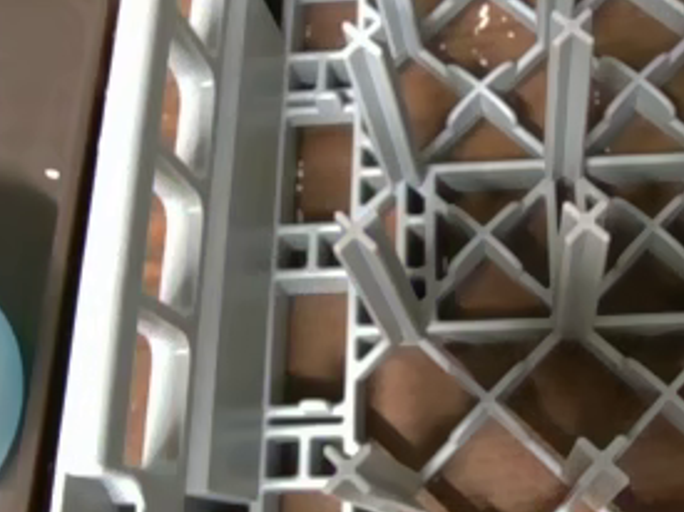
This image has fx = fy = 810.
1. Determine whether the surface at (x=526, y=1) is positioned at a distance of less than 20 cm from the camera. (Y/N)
N
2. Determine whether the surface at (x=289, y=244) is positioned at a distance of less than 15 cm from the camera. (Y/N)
N
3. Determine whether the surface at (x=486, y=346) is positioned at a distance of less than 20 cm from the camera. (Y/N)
N
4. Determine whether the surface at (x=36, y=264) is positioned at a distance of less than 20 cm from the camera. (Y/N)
N
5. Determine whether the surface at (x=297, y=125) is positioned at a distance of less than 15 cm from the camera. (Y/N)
N
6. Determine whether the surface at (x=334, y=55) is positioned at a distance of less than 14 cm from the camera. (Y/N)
N
